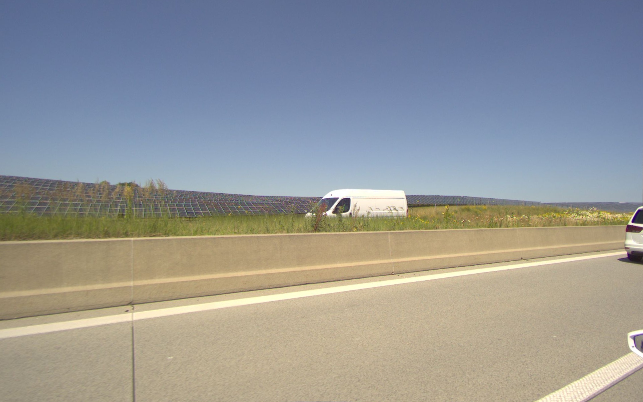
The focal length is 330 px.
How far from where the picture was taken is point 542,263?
8.63m

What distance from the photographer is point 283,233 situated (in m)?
6.09

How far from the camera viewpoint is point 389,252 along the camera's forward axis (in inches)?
290

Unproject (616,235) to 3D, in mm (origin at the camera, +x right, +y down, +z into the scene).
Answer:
(6866, 712, 7744)

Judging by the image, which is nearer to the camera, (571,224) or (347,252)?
(347,252)

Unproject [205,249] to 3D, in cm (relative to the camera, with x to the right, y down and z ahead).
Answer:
(-192, 71, 533)

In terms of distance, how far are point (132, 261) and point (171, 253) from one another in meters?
0.52

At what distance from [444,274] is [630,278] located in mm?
3961

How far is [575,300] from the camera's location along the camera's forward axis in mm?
5272

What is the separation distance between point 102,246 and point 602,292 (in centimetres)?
806

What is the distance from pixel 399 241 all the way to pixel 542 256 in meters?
5.45

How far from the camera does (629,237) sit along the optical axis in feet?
24.8

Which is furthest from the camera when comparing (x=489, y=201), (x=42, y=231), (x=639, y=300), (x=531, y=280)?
(x=489, y=201)

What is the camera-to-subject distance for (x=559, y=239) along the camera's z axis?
11.3 m

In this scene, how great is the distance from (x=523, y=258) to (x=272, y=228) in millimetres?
7253

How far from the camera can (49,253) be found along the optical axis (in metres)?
4.36

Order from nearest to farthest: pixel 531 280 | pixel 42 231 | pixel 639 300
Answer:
1. pixel 42 231
2. pixel 639 300
3. pixel 531 280

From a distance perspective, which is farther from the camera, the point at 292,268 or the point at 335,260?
the point at 335,260

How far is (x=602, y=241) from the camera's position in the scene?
796 cm

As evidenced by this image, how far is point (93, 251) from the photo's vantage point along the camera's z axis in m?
4.60

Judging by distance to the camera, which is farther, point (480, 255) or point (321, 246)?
point (480, 255)

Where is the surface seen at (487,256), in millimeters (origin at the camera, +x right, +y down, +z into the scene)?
(4475, 1383, 9026)

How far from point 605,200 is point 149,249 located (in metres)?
10.1
